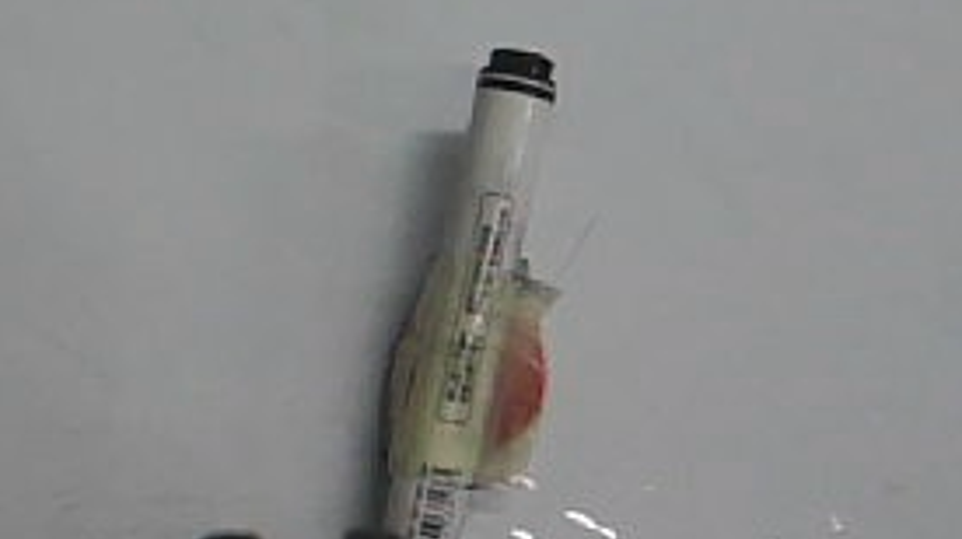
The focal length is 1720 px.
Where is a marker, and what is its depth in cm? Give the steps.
Location: (470, 351)
Edge pixels: (412, 318), (541, 327)
Apparent span = sqrt((541 - 412)^2 + (327 - 318)^2) = 129 px
Physical span ≈ 2.6 cm
Depth = focal length * physical span / apparent span = 1720 * 2.6 / 129 = 34.7 cm
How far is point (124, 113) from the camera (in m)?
0.349
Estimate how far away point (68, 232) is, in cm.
34.4
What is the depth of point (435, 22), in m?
0.358
